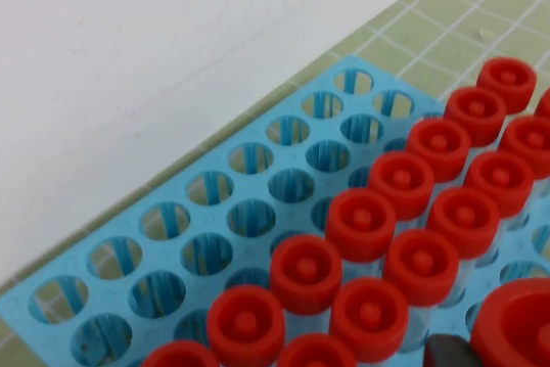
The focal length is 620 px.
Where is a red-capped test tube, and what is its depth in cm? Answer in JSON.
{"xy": [369, 308], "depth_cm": 23.1}
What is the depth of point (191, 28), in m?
0.37
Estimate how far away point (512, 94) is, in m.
0.31
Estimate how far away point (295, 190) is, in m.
0.36
